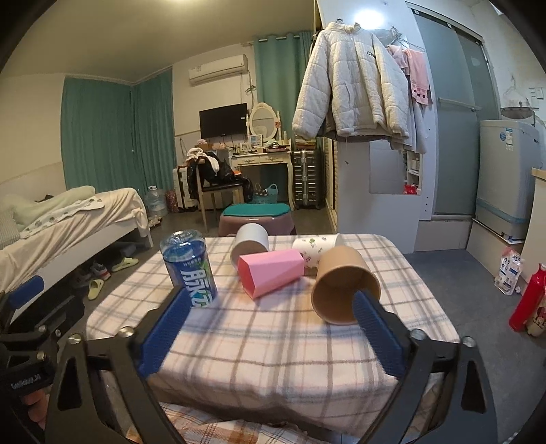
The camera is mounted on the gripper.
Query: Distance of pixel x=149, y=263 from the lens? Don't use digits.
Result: forty-four centimetres
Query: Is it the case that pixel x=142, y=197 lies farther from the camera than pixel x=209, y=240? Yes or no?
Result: yes
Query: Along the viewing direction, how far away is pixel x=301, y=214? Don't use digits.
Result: two hundred thirty-six centimetres
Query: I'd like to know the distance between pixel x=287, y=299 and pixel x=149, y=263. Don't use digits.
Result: thirty-four centimetres
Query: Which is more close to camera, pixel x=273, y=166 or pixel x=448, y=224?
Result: pixel x=448, y=224
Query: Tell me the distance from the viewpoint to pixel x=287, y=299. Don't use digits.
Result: thirty-one centimetres
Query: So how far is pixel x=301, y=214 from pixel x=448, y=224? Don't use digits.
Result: one hundred fifty-six centimetres
